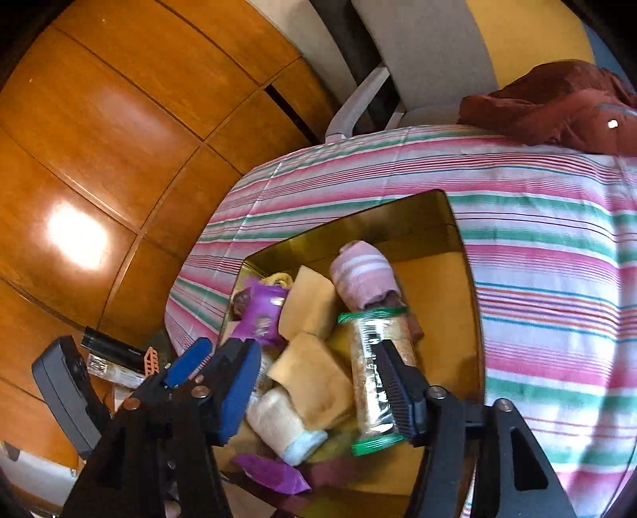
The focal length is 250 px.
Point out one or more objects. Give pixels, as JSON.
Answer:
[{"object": "cracker pack", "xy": [375, 374]}]

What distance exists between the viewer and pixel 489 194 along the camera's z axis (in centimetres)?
20.1

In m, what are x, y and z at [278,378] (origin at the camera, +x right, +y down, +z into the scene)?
(-0.033, 0.083, 0.193)

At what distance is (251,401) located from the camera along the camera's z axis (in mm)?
209

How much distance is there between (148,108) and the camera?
52.2cm

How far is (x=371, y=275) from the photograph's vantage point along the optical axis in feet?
0.683

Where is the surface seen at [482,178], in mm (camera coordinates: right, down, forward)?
(186, -114, 214)

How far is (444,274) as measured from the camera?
204 millimetres

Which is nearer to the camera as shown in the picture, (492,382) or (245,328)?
(492,382)

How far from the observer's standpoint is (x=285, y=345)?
231 mm

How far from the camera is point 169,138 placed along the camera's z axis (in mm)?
619

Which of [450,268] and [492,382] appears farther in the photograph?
[450,268]

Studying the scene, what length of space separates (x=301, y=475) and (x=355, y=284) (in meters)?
0.187

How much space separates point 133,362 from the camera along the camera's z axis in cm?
49.4

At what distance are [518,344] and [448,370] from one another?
6.3 centimetres

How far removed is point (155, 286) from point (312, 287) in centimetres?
72.5

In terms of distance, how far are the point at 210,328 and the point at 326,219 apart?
27.0cm

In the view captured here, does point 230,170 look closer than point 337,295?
No
